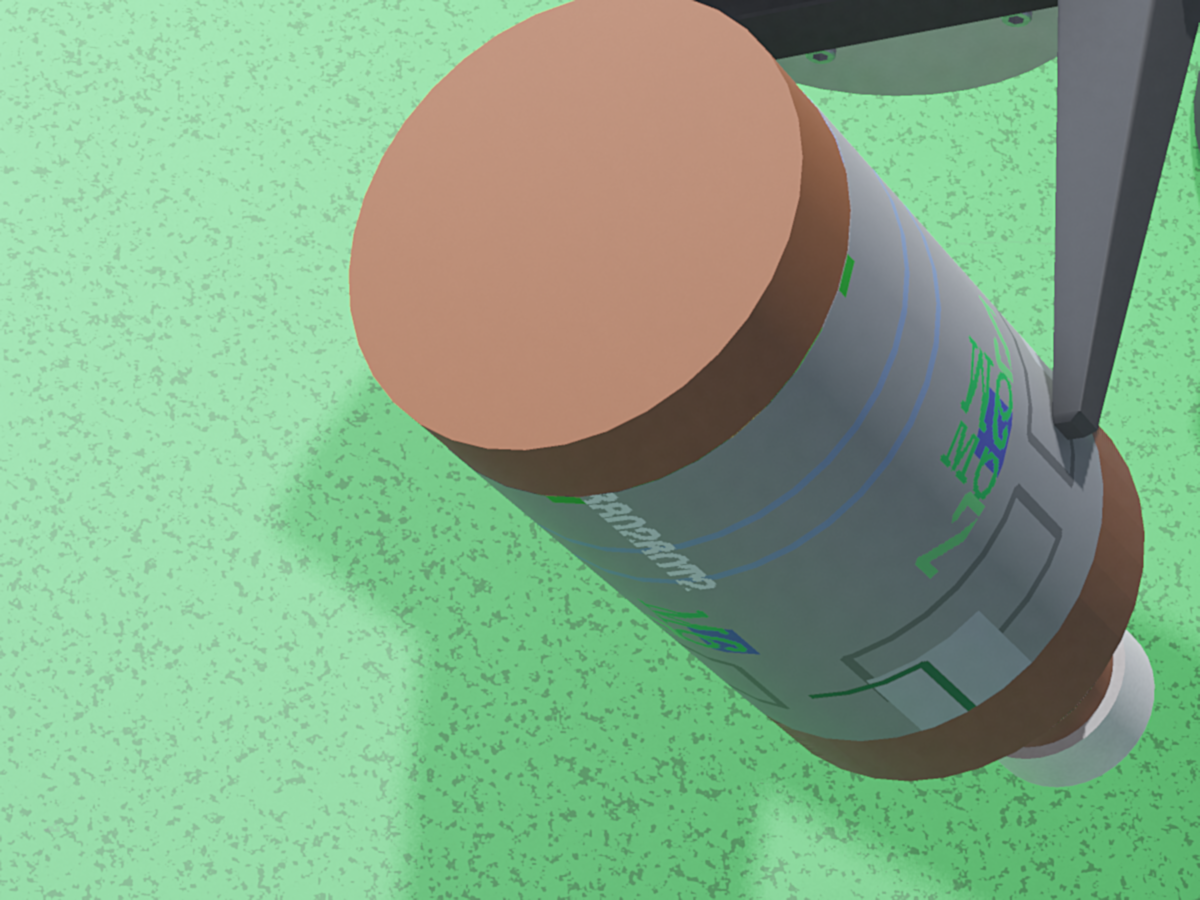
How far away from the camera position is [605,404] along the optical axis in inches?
21.49

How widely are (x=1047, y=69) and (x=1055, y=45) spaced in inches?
11.84

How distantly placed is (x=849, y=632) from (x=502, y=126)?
0.088 meters

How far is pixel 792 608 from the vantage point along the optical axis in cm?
59.0

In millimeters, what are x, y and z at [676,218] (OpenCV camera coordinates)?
(10, -30, 553)

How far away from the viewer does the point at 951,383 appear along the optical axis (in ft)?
1.916

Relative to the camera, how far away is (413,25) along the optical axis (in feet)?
3.145

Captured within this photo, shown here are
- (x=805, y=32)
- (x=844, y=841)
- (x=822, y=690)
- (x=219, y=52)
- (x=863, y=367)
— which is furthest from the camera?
(x=219, y=52)

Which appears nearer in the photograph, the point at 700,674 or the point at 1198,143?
the point at 700,674

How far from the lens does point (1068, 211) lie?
0.625 m

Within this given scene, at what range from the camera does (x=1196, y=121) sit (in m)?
0.969

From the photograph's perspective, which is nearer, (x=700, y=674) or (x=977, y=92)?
(x=700, y=674)

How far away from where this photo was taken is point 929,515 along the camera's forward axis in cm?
58.8

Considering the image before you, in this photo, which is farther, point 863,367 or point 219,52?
point 219,52

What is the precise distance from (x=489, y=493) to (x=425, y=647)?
40 mm

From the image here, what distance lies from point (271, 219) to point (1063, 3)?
1.049ft

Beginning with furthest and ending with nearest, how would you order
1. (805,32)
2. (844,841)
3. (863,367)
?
(844,841) → (805,32) → (863,367)

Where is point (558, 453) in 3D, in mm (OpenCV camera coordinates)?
(-5, 0, 549)

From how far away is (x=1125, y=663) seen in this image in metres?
0.683

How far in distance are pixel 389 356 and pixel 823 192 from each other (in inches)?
2.45

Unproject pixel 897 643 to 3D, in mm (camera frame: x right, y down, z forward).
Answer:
(42, 27, 604)

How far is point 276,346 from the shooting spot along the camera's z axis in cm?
90.8

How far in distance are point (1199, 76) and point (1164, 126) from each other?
0.345m
